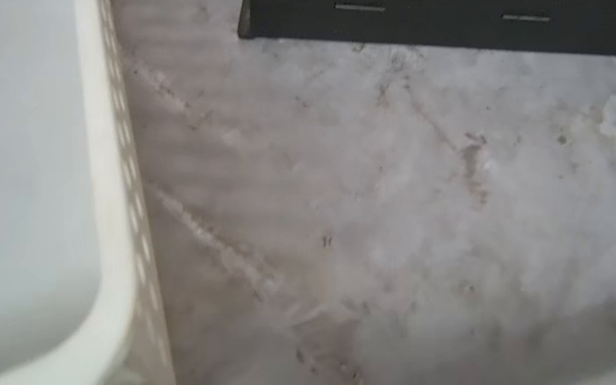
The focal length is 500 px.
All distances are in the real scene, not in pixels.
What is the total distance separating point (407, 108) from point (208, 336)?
0.118m

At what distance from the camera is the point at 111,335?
8.6 centimetres

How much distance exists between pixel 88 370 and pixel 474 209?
0.477 ft

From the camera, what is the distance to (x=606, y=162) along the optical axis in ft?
0.653

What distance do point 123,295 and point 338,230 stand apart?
0.106 meters

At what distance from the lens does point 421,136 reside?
20.9 centimetres

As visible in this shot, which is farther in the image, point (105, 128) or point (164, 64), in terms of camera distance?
point (164, 64)

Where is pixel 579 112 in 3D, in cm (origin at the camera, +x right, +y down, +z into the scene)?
(12.7, -3.5, 21.4)

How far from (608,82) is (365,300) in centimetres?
16.2

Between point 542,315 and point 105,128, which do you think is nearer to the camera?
point 105,128

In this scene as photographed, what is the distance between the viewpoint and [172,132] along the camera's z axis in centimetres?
21.1

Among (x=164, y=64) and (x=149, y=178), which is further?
(x=164, y=64)

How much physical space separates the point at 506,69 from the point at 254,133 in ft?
0.409

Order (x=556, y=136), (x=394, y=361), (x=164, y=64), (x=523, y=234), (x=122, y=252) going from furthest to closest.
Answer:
(x=164, y=64) → (x=556, y=136) → (x=523, y=234) → (x=394, y=361) → (x=122, y=252)

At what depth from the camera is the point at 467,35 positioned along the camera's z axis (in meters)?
0.229

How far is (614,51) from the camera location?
22.9 cm

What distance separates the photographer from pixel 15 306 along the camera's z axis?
17.5cm

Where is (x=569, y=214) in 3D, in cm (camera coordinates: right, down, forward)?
(10.5, 0.8, 18.7)

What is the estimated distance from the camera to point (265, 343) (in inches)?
6.55

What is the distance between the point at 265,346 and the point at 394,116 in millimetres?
104

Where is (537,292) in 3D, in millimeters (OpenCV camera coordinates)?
(83, 33, 171)

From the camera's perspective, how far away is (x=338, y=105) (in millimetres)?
218

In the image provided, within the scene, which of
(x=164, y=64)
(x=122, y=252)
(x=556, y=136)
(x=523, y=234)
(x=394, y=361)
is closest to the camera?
(x=122, y=252)
